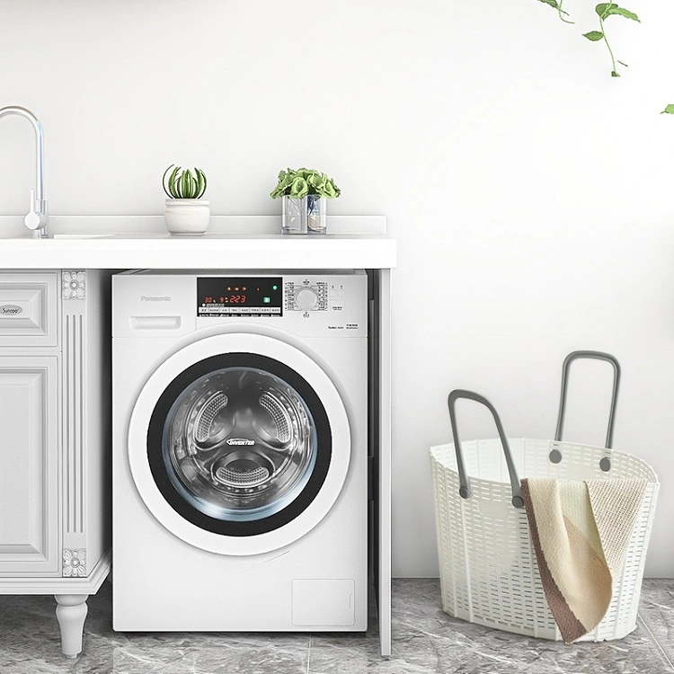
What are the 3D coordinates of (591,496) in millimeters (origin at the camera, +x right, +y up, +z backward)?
(588, -368, -2051)

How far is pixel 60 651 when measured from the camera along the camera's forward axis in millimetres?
2098

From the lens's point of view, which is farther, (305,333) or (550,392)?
(550,392)

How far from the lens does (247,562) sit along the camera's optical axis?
2090mm

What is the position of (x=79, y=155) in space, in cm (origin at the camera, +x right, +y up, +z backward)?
(-74, 52, -257)

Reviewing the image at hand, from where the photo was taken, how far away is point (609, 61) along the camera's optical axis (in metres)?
2.52

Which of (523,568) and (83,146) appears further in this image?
(83,146)

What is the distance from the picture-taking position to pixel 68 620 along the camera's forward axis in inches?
80.7

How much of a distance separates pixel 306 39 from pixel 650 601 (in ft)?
6.01

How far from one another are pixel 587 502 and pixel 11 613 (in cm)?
149

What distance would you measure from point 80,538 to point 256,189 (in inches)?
43.4

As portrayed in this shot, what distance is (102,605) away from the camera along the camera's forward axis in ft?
7.77

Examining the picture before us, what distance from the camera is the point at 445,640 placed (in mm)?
2168

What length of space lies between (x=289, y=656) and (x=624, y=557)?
2.66 ft

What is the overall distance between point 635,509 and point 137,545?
1164 millimetres

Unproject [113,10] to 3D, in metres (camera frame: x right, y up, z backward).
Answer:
(-0.64, 0.93, -2.54)

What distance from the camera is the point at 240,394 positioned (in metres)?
2.08

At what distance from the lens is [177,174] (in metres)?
2.51

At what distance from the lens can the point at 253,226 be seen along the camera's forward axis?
257cm

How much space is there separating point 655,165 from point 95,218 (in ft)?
5.29

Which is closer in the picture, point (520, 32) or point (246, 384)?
point (246, 384)
